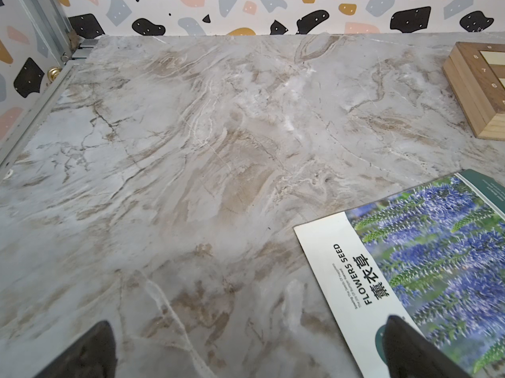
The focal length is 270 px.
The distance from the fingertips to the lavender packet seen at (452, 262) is 16.5 cm.
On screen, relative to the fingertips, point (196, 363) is lower.
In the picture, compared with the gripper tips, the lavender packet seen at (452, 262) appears higher.
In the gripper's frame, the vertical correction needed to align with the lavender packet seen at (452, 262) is 4.3 cm down.
